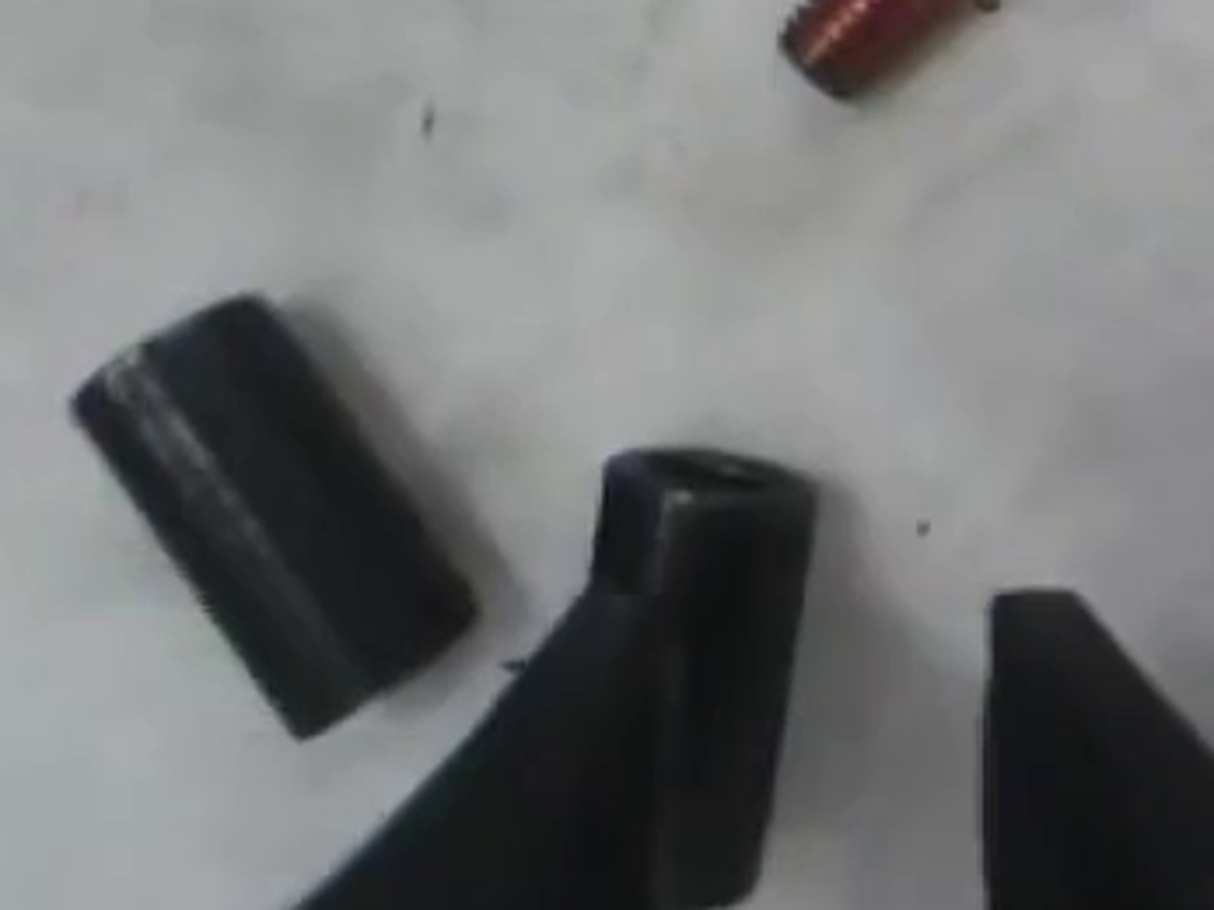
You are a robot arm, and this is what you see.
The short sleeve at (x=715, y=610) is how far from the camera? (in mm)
136 millimeters

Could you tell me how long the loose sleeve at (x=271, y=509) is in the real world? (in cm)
3.4 centimeters

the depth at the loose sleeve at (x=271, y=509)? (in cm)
13.7 centimeters

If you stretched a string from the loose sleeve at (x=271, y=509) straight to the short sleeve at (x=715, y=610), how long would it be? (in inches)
1.4 inches

